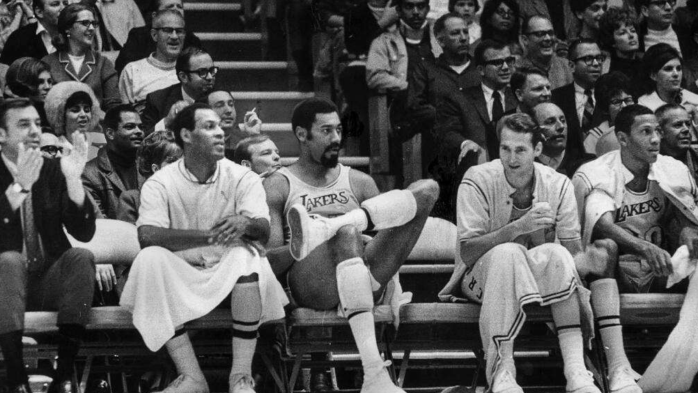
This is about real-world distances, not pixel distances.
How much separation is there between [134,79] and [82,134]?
2.64 metres

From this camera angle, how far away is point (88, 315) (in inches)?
435

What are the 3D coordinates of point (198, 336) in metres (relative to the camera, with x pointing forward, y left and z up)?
(12.01, 0.72, -0.66)

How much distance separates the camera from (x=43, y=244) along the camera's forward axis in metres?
11.3

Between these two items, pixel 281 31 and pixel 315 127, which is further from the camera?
pixel 281 31

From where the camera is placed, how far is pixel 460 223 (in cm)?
1189

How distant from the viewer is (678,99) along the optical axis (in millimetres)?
15799

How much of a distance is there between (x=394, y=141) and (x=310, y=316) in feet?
10.7

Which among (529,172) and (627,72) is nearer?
(529,172)

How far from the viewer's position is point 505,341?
11.3 meters

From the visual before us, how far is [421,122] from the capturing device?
1447 cm

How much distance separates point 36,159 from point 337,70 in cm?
444

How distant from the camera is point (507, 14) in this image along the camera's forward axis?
16462mm

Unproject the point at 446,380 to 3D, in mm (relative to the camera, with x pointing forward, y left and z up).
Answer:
(14020, -538, -1017)

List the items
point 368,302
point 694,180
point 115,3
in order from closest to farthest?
point 368,302 < point 694,180 < point 115,3

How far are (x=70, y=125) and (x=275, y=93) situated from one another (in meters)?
2.83

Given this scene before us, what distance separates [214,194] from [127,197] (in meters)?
1.05

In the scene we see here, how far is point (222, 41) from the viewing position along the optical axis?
17022 mm

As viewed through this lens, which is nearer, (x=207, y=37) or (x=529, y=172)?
(x=529, y=172)

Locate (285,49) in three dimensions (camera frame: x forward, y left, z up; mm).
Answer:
(16988, 428, 988)

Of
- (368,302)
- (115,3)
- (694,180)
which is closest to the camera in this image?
(368,302)

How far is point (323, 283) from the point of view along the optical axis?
11446 millimetres

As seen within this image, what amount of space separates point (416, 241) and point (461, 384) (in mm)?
1594
